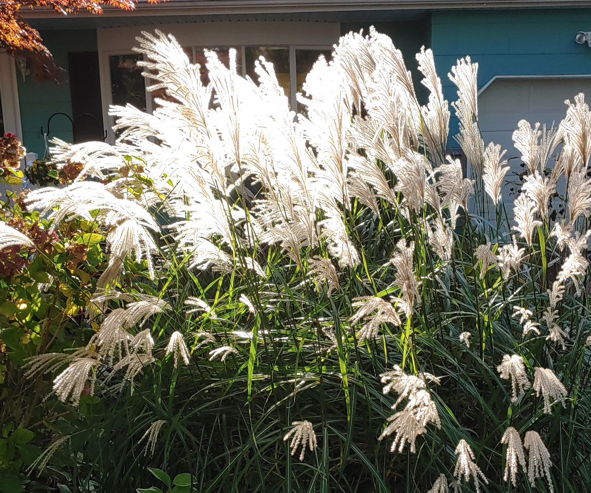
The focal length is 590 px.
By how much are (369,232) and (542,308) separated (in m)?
0.83

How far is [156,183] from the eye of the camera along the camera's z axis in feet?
7.87

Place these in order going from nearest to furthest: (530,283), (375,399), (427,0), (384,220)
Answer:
1. (375,399)
2. (530,283)
3. (384,220)
4. (427,0)

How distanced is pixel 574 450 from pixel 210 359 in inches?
45.9

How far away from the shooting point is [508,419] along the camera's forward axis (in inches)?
65.9

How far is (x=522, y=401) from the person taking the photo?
1880 millimetres

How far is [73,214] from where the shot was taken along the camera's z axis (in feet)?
6.70

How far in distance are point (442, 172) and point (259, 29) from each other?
22.7 ft

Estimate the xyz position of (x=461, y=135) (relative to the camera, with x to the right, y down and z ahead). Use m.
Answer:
(0.75, -0.50, 2.66)

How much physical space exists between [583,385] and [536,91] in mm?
7929

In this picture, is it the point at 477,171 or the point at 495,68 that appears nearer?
the point at 477,171

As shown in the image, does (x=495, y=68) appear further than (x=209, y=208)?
Yes

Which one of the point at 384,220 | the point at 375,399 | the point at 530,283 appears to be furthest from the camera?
the point at 384,220

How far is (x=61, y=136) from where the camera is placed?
9000 mm

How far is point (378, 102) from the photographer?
2.03 metres

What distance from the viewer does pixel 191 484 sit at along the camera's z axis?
1667mm

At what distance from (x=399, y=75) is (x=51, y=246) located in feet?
4.88

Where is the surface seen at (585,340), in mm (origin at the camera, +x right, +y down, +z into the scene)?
(965, 312, 1948)

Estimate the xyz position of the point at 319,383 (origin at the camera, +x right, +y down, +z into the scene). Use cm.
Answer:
(7, 43, 182)

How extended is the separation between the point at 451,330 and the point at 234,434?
817 mm

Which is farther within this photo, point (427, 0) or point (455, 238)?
point (427, 0)

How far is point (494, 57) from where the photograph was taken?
8719mm

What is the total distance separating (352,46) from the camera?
8.29 ft
